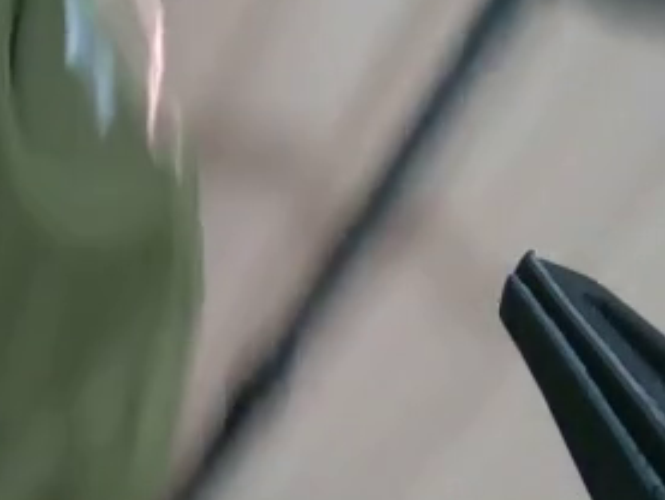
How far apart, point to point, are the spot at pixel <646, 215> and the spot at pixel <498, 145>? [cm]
Just about 17.4 cm.
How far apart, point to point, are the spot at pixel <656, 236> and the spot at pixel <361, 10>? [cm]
Just about 38.0 cm.
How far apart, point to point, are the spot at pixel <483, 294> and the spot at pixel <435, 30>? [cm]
Just about 28.5 cm.
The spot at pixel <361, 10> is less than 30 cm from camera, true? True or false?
false
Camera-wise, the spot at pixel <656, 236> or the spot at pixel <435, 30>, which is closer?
It's the spot at pixel <435, 30>.
